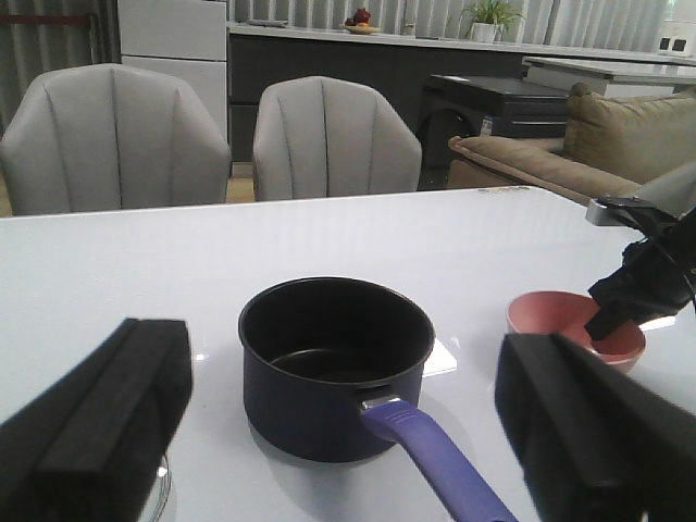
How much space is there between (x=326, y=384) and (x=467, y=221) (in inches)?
25.51

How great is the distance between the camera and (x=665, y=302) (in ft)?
1.67

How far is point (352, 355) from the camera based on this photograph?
55.4 centimetres

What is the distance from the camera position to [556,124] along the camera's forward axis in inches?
87.35

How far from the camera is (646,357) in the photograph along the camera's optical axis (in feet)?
2.02

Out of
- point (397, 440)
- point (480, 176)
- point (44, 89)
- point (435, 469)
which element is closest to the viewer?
point (435, 469)

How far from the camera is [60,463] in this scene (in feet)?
0.23

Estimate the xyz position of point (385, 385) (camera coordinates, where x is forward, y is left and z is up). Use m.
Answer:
(0.401, -0.027, -0.111)

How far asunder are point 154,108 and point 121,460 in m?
1.36

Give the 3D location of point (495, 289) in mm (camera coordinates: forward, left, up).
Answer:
(741, -203, -73)

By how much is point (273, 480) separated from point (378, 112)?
3.971 ft

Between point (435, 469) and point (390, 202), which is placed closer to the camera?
point (435, 469)

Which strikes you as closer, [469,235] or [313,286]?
[313,286]

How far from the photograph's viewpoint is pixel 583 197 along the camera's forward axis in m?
1.65

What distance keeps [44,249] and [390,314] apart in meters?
0.51

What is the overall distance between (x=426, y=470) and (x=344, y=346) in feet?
0.79

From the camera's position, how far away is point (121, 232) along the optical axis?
0.81 metres

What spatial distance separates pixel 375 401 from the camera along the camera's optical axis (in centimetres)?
39.2

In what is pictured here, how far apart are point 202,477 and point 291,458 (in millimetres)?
70

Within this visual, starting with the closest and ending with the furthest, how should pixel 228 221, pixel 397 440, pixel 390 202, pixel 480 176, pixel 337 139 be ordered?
pixel 397 440, pixel 228 221, pixel 390 202, pixel 337 139, pixel 480 176

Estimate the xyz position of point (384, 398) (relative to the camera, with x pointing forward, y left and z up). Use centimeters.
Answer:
(39.6, -2.6, -12.0)

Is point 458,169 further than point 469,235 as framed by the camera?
Yes

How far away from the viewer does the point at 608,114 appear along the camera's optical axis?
2004 millimetres
